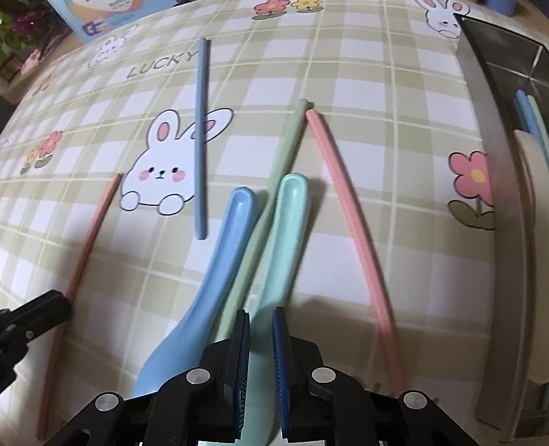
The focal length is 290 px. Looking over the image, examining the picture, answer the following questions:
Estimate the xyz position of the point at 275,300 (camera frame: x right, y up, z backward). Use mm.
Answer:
(1, -38, -140)

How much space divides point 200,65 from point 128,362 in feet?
0.816

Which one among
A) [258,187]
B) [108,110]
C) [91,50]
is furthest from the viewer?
[91,50]

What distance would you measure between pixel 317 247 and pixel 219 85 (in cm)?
16.0

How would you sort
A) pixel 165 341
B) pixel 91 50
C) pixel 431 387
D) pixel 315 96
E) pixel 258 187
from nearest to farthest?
pixel 431 387 → pixel 165 341 → pixel 258 187 → pixel 315 96 → pixel 91 50

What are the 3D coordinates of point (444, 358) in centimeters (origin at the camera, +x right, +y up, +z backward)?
(8.3, -6.2, -11.2)

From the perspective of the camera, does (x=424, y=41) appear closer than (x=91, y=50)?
Yes

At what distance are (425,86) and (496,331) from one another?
17.0 cm

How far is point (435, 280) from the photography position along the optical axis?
0.422 feet

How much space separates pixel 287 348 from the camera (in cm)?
8.7

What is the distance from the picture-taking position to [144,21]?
0.354m

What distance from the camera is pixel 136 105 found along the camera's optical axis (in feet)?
0.789

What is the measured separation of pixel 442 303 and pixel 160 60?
335 mm

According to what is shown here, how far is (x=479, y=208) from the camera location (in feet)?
0.451

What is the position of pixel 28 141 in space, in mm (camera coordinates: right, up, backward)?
(-347, 129, -297)

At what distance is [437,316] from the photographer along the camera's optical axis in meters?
0.121

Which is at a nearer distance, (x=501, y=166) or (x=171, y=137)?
(x=501, y=166)

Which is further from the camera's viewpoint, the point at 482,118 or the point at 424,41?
the point at 424,41

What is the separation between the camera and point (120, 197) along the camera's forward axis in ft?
0.638

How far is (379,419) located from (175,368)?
10.1 cm

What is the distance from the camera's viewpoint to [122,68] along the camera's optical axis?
0.290 meters

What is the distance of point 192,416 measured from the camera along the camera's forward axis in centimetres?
5.9

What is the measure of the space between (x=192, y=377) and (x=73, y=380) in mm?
151
